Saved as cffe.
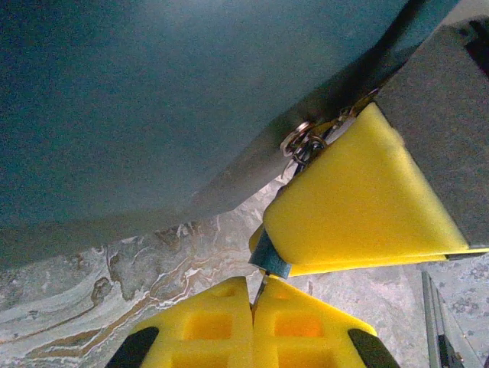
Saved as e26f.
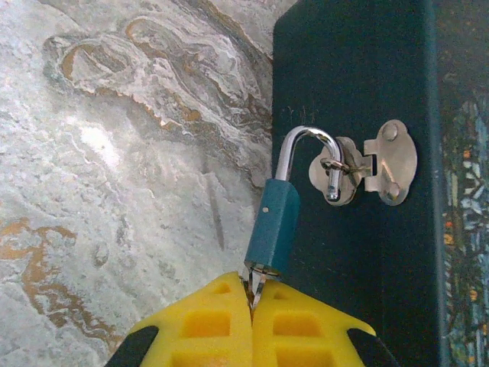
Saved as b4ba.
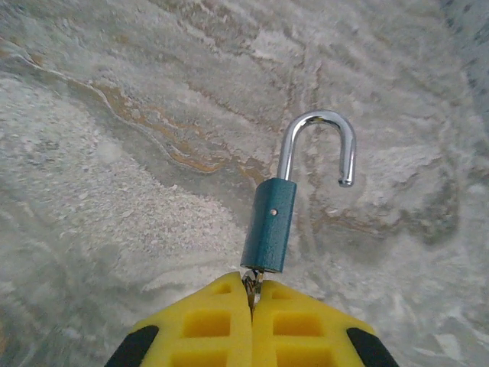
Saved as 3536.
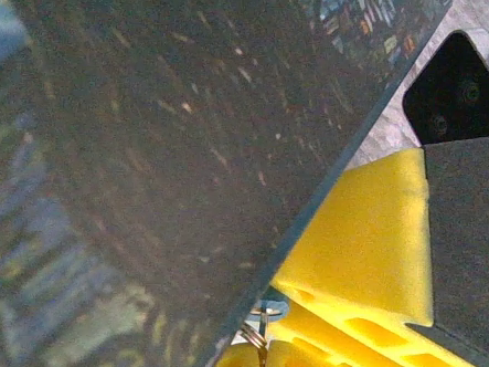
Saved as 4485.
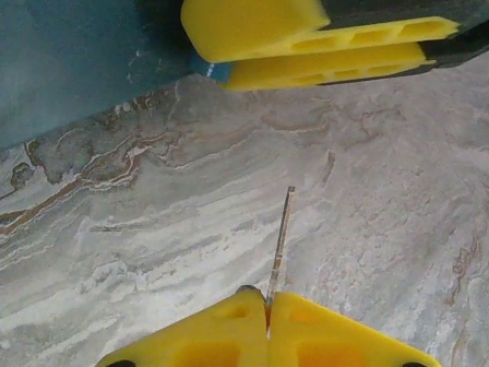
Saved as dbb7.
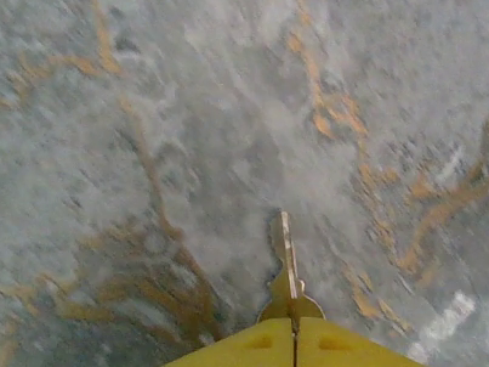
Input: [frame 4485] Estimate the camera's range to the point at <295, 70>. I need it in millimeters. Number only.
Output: 119
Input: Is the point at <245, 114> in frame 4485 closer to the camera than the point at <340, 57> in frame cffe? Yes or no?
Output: no
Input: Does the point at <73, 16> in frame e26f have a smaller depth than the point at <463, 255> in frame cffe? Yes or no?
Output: no
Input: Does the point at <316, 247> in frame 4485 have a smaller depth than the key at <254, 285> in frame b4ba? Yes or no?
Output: no
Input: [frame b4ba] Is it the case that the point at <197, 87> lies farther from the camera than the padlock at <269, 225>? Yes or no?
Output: yes
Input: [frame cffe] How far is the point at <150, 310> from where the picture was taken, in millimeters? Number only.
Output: 122
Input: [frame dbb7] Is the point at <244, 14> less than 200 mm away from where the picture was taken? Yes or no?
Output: yes
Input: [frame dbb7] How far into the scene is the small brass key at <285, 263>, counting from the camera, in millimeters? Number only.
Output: 98
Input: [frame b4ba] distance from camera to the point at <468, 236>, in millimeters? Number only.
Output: 316
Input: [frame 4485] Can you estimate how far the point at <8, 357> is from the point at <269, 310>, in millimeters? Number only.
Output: 99
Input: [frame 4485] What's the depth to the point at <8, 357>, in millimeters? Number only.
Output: 137
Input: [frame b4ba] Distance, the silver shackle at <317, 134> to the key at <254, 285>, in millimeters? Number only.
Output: 183
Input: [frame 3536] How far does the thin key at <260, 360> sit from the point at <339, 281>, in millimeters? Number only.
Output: 21
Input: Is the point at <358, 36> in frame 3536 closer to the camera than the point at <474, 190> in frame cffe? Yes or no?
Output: no
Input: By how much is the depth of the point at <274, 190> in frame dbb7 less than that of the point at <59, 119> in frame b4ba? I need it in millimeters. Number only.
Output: 57
